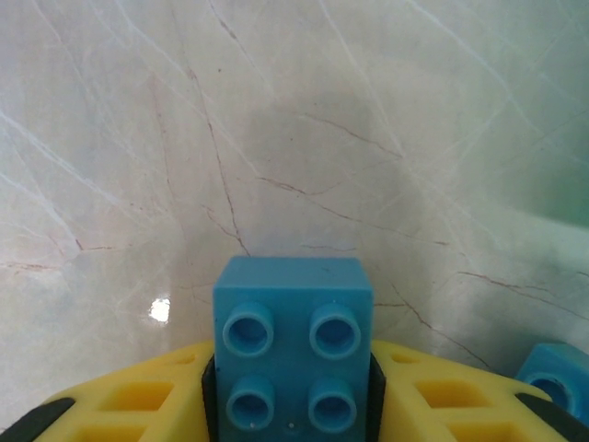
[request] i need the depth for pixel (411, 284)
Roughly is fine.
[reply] 9 cm
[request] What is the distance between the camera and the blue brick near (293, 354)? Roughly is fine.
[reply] 7 cm
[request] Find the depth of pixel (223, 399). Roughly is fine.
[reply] 7 cm
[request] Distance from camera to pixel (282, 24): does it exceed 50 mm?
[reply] yes
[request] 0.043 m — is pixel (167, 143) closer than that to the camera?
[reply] no
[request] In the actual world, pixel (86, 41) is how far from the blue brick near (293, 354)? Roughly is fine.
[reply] 8 cm
